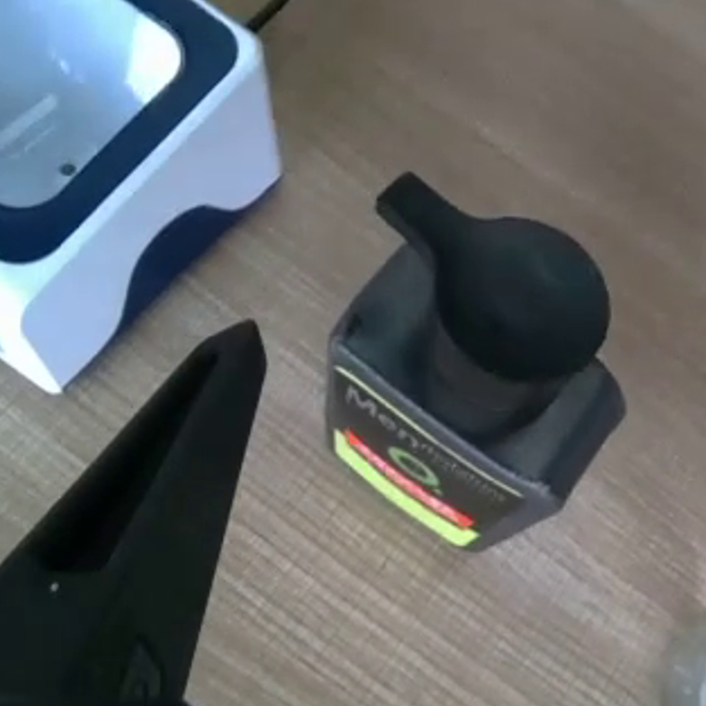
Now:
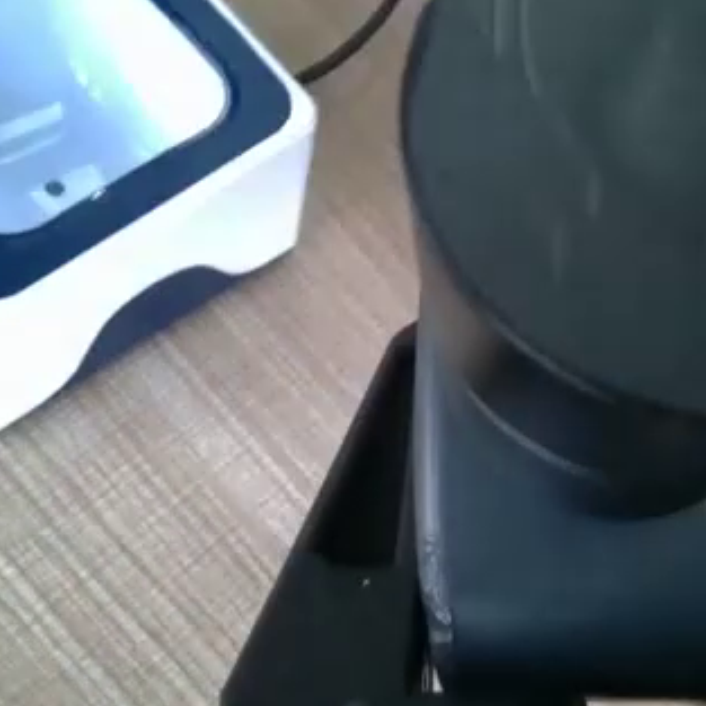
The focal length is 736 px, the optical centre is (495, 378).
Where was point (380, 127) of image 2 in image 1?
[338, 53]
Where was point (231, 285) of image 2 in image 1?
[235, 222]
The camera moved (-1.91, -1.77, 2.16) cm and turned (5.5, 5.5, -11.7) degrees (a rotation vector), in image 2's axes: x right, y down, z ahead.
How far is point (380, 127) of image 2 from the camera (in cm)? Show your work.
Match in image 1: (338, 53)
Lens distortion: small
Without the rotation = (338, 53) rotated by (-5.5, -5.5, 11.7) degrees = (332, 97)
Disparity in x = 332 - 380 = -48 px
Pixels from centre = 332 - 495 = -163 px
Depth = (focal length * move right - pixels from centre * move ahead) / disparity = (736 * (-1.91) - (-163) * 2.16) / (-48) = (-1405.76 - (-352.08)) / (-48) = -1053.68 / (-48) = 22.0 cm
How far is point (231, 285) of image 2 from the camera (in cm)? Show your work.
Match in image 1: (235, 222)
Lens distortion: small
Without the rotation = (235, 222) rotated by (-5.5, -5.5, 11.7) degrees = (190, 232)
Disparity in y = 232 - 285 = -53 px
Pixels from centre = 232 - 378 = -146 px
Depth = (focal length * move down - pixels from centre * move ahead) / disparity = (736 * (-1.77) - (-146) * 2.16) / (-53) = (-1302.72 - (-315.36)) / (-53) = -987.36 / (-53) = 18.6 cm
